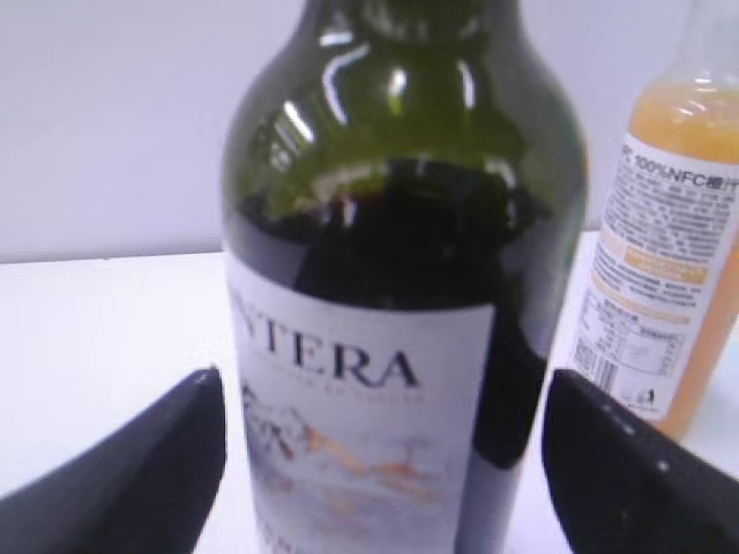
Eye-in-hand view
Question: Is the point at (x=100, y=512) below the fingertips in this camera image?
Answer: Yes.

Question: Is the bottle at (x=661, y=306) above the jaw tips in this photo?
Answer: Yes.

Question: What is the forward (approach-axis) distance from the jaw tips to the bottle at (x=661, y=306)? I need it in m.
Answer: It's 0.070 metres.

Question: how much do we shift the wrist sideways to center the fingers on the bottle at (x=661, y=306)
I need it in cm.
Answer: Something like 9.2 centimetres right.

